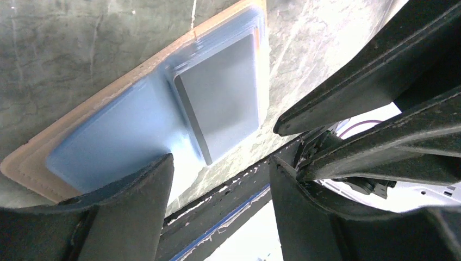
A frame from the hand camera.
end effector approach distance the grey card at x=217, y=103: 25 mm.
